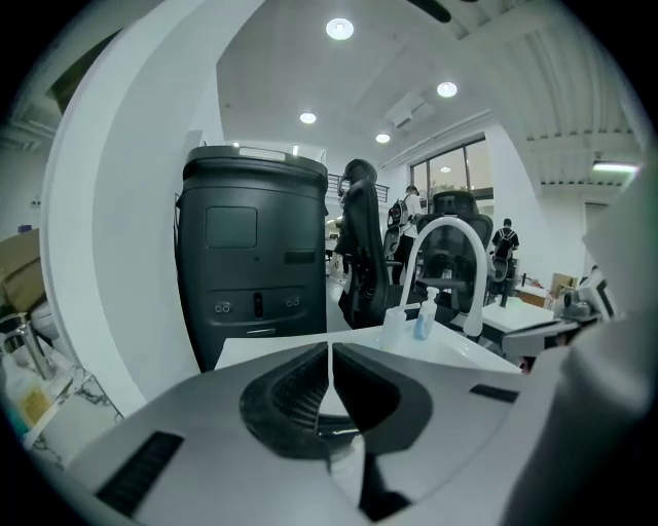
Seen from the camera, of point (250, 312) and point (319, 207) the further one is point (319, 207).
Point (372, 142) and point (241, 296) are 686.0 cm apart.
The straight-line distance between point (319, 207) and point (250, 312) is 45.8 cm.
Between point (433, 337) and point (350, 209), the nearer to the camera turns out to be point (433, 337).
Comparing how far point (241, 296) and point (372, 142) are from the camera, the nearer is point (241, 296).
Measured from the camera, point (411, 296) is 81.7 cm away.
